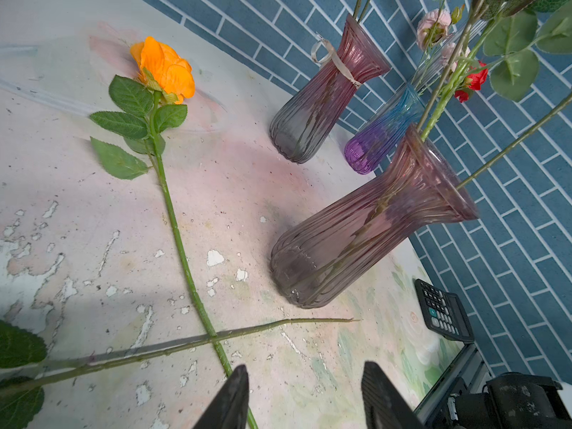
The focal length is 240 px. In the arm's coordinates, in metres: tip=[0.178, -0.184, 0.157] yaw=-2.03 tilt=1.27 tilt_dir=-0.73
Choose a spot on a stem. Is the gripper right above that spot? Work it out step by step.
Stem: pixel (24, 386)
Where the gripper would land: (170, 414)
Error right in the image ≈ -0.087 m
Error up in the image ≈ 0.007 m
Image right, in the arm's axes = (cos(yaw), sin(yaw)) = (cos(-2.03), sin(-2.03)) = (-0.443, -0.896)
Image up, in the arm's axes = (-sin(yaw), cos(yaw)) = (0.896, -0.443)
Move = error right × image right + error up × image up = -0.087 × (-0.443, -0.896) + 0.007 × (0.896, -0.443) = (0.045, 0.075) m
New position = tip + move = (0.178, -0.184) + (0.045, 0.075) = (0.223, -0.109) m
Length of the move = √(0.045² + 0.075²) = 0.087 m
Lined up (within 0.02 m)? 0.087 ≥ 0.02, so no
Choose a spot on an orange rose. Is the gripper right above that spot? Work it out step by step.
Orange rose: pixel (165, 69)
Where the gripper would land: (170, 414)
Error right in the image ≈ -0.127 m
Error up in the image ≈ 0.315 m
Image right, in the arm's axes = (cos(yaw), sin(yaw)) = (cos(-2.03), sin(-2.03)) = (-0.443, -0.896)
Image up, in the arm's axes = (-sin(yaw), cos(yaw)) = (0.896, -0.443)
Move = error right × image right + error up × image up = -0.127 × (-0.443, -0.896) + 0.315 × (0.896, -0.443) = (0.339, -0.026) m
New position = tip + move = (0.178, -0.184) + (0.339, -0.026) = (0.517, -0.210) m
Length of the move = √(0.339² + (-0.026)²) = 0.340 m
Lined up (within 0.02 m)? 0.340 ≥ 0.02, so no
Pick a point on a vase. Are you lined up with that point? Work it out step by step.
Vase: pixel (325, 252)
Where the gripper would land: (170, 414)
Error right in the image ≈ 0.095 m
Error up in the image ≈ 0.138 m
Image right, in the arm's axes = (cos(yaw), sin(yaw)) = (cos(-2.03), sin(-2.03)) = (-0.443, -0.896)
Image up, in the arm's axes = (-sin(yaw), cos(yaw)) = (0.896, -0.443)
Move = error right × image right + error up × image up = 0.095 × (-0.443, -0.896) + 0.138 × (0.896, -0.443) = (0.082, -0.146) m
New position = tip + move = (0.178, -0.184) + (0.082, -0.146) = (0.260, -0.330) m
Length of the move = √(0.082² + (-0.146)²) = 0.167 m
Lined up (within 0.02 m)? 0.167 ≥ 0.02, so no
